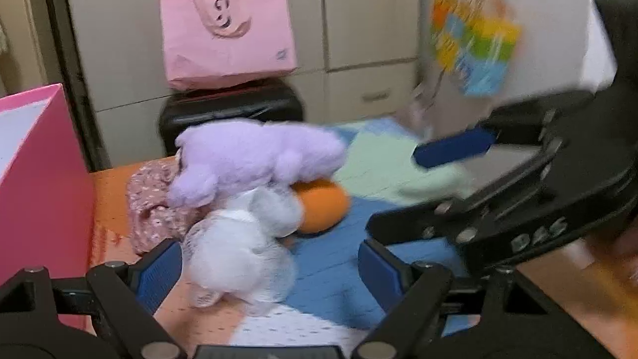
What's the span of the lilac plush toy along its longest direction? A rough figure will do. Answer: around 4 inches
I need the actual distance from the pink cardboard box at pixel (5,178) to the lilac plush toy at pixel (233,156), not the on-screen one. A rough figure will do. Answer: around 5 inches
Say which is more distant from the camera: the orange cushion or the lilac plush toy. Answer: the orange cushion
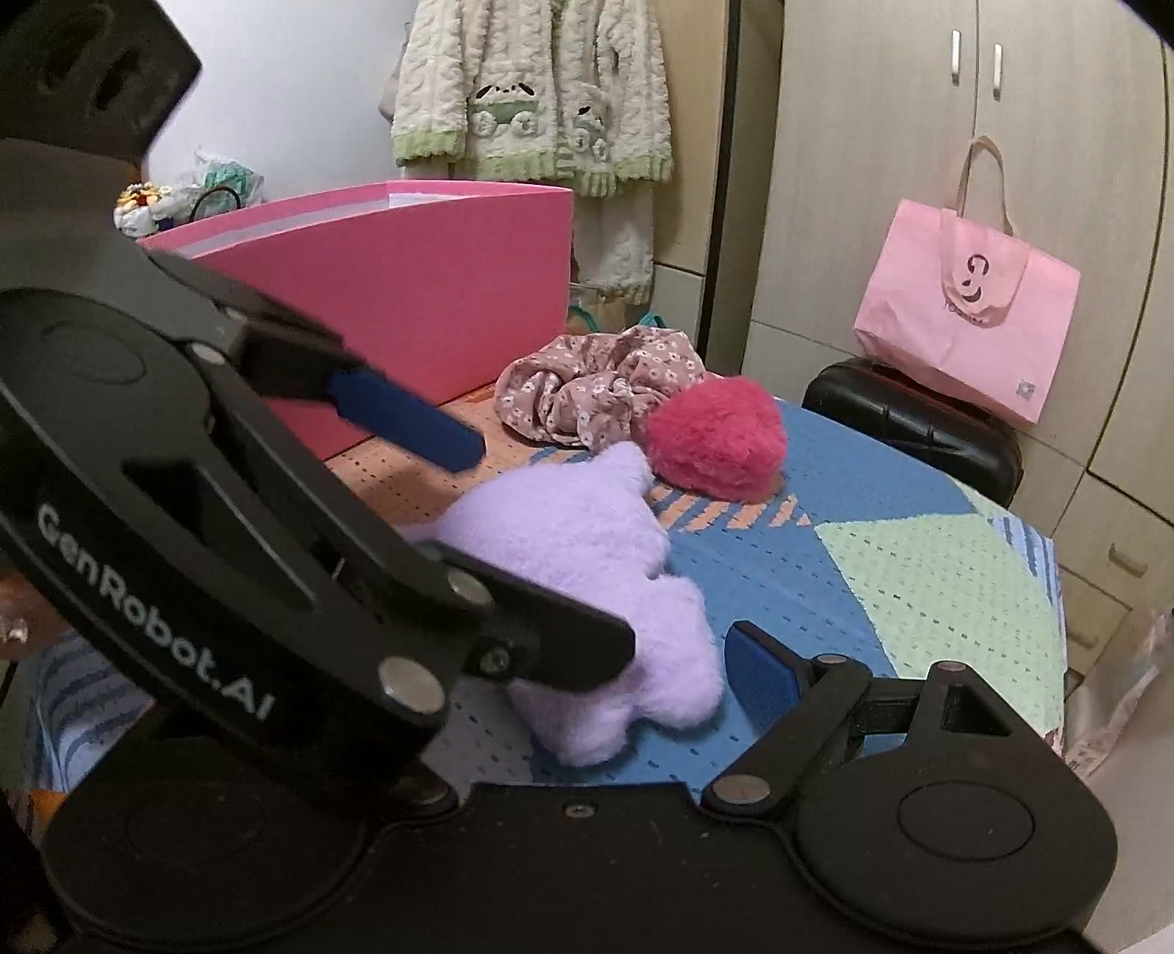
I need the actual distance from the pink box at pixel (442,282) to the sponge ball at pixel (715,439), not the on-screen one. A rough figure will do. Answer: around 6 inches
Say which is more distant from the camera: the floral cloth at pixel (588,392) or the lilac plush at pixel (572,528). Answer: the floral cloth
